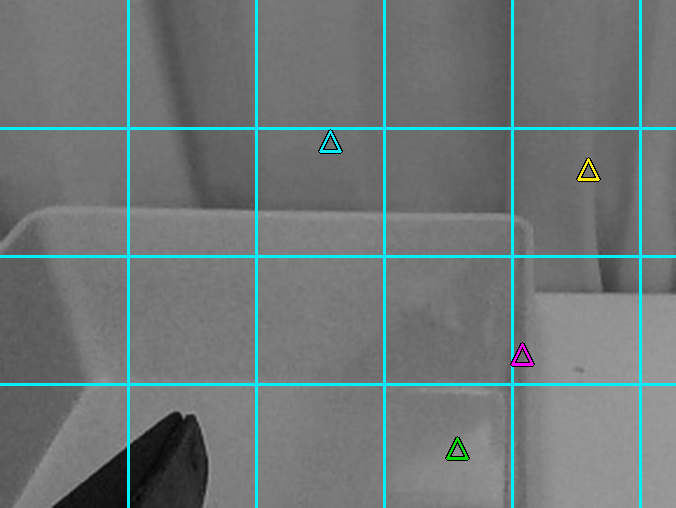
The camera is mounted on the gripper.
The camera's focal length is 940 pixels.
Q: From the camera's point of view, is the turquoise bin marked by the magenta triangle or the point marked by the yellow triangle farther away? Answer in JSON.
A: {"result": "point marked by the yellow triangle"}
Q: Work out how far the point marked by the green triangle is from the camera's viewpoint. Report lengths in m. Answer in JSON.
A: {"result_m": 0.445}
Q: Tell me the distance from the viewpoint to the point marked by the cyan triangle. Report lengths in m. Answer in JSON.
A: {"result_m": 0.498}
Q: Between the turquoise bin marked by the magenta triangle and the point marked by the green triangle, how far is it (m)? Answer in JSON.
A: {"result_m": 0.091}
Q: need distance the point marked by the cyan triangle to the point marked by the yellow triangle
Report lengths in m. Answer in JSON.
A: {"result_m": 0.137}
